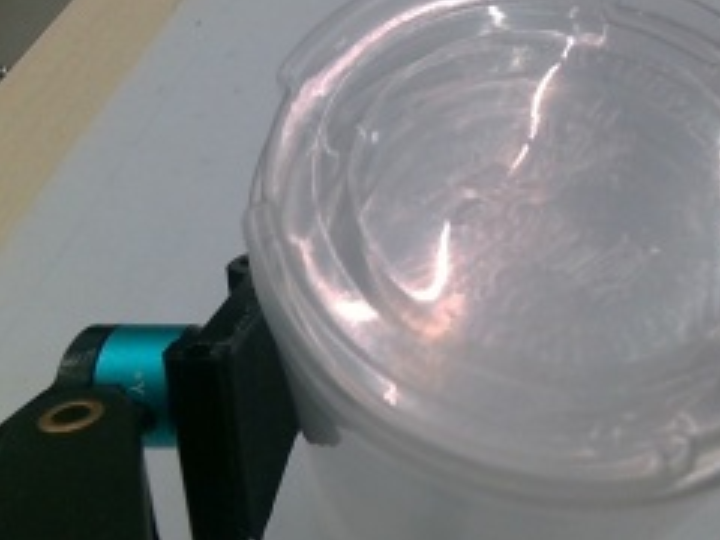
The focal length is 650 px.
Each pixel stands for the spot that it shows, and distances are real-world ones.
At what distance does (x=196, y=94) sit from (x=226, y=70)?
1.9cm

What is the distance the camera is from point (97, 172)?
0.953ft

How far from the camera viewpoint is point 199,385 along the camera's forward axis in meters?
0.08

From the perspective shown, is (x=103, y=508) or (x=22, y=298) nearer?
(x=103, y=508)

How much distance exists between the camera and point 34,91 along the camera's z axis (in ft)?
1.10

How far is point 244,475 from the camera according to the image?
0.273 ft

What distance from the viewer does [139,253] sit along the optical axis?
0.881 ft

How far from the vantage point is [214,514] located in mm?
85

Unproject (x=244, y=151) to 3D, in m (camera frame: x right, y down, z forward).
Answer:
(-0.049, -0.051, 0.291)

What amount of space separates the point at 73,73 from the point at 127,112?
0.06 meters

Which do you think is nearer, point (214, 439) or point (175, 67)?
point (214, 439)

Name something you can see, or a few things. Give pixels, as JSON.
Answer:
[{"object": "translucent plastic cup", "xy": [568, 223]}]

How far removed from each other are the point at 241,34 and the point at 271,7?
0.02 m

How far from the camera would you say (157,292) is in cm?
25.9

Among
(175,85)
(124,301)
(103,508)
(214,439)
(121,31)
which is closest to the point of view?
(103,508)

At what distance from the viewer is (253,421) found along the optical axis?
0.08 m

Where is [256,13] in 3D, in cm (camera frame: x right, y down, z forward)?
(-5.0, -12.8, 33.5)

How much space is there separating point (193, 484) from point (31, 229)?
22.8cm
